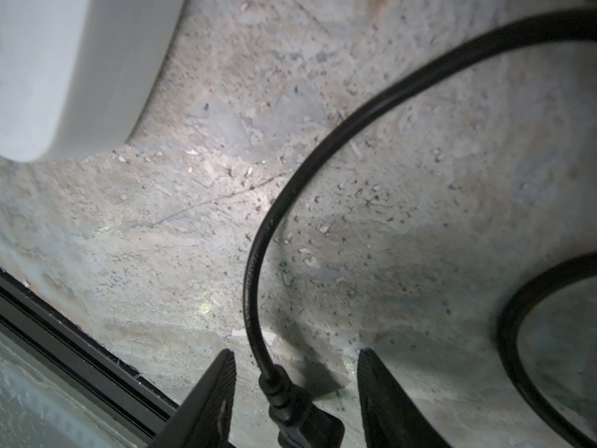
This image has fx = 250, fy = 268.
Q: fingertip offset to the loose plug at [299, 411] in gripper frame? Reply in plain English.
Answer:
0.1 inches to the right, 0.5 inches down and 0.3 inches back in the hand's frame.
